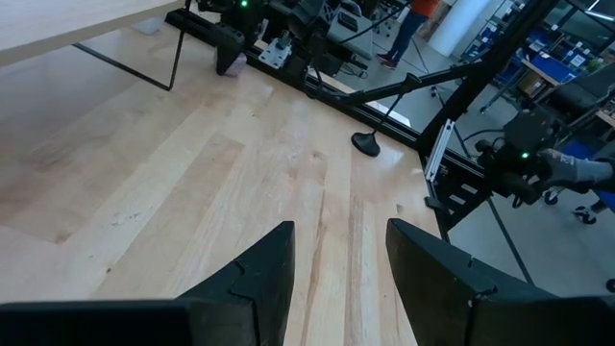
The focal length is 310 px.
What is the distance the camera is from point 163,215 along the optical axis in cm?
33.6

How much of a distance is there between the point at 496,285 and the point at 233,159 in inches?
16.55

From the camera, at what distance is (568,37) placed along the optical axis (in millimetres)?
4230

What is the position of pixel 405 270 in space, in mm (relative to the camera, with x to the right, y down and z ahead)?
(28, 27, 89)

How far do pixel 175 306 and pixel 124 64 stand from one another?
0.562m

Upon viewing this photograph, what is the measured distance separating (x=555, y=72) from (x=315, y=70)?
499.3cm

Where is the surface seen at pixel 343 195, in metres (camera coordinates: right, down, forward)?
(0.054, 0.032, 0.508)

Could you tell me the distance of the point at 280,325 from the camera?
8.0cm

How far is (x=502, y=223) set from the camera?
2782 millimetres

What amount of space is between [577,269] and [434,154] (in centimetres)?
310.4

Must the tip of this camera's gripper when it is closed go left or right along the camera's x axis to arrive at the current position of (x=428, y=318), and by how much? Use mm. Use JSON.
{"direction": "right", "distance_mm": 19}

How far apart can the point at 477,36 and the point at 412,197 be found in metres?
5.178

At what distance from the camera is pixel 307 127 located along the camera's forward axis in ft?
2.009

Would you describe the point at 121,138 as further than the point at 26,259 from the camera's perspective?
Yes

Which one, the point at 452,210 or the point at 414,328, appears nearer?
the point at 414,328

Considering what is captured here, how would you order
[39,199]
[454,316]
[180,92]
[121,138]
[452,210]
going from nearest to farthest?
[454,316], [39,199], [121,138], [180,92], [452,210]

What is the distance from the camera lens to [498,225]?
9.068 feet

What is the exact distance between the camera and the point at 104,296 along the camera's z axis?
0.257m

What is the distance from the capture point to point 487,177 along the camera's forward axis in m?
0.803

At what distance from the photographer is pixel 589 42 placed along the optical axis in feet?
13.051

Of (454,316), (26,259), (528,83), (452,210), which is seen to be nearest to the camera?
(454,316)

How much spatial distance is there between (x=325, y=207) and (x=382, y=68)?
11.874 feet

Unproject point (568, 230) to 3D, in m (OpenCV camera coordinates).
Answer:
(2.849, 0.596, 3.395)

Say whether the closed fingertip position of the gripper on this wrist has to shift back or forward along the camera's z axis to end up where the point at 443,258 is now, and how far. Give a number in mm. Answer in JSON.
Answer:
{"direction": "back", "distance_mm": 35}

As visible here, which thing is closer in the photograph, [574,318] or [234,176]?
[574,318]

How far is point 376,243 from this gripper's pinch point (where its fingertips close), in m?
0.369

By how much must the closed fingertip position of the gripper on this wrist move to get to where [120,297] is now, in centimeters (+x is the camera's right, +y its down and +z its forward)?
(-17.2, 8.4, 15.2)
